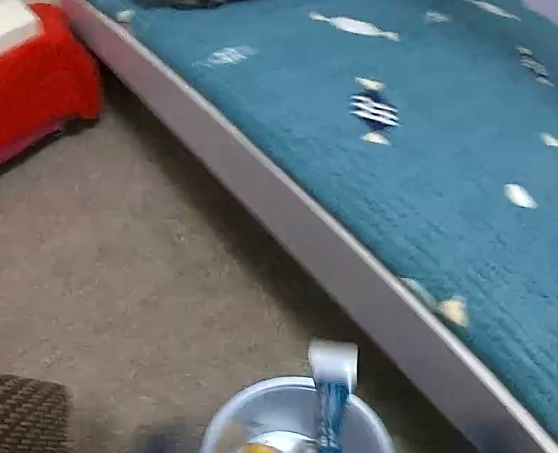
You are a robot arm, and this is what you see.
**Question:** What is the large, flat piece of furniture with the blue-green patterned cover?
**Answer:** A bed

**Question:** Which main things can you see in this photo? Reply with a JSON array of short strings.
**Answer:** ["bed with teal patterned cover", "round grey bin", "blue and white item over the bin", "red cloth-covered furniture", "brown woven item", "brown floor"]

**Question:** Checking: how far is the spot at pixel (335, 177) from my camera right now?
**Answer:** 528 millimeters

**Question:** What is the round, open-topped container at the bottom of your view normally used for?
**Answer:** Holding items or rubbish

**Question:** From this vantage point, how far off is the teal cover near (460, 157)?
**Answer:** 578 millimeters

